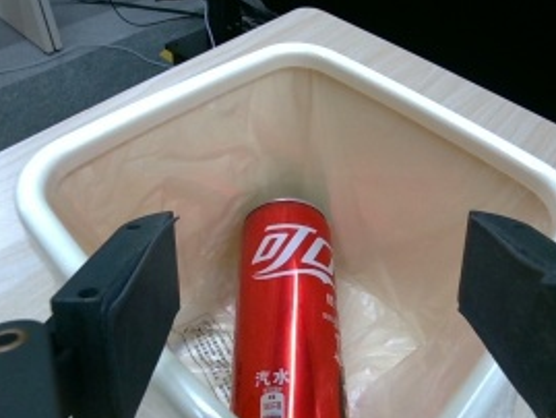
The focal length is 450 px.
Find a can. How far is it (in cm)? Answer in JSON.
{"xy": [288, 375], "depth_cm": 19.7}
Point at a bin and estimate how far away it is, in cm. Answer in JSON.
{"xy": [286, 125], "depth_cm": 24.9}
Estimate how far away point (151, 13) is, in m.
1.742
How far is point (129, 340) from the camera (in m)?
0.073
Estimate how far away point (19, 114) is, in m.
1.320
